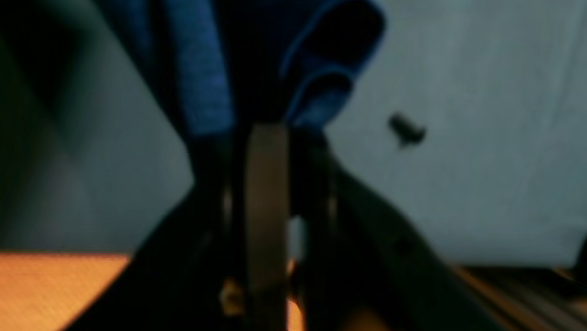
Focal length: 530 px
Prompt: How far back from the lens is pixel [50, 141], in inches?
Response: 7.6 in

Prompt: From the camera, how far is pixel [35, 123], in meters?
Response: 0.189 m

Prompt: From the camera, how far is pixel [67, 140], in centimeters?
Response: 19.5 cm

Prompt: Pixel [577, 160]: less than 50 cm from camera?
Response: yes

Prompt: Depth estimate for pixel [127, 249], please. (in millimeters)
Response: 218 mm

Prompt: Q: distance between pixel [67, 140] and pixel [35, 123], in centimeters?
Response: 1.2 cm

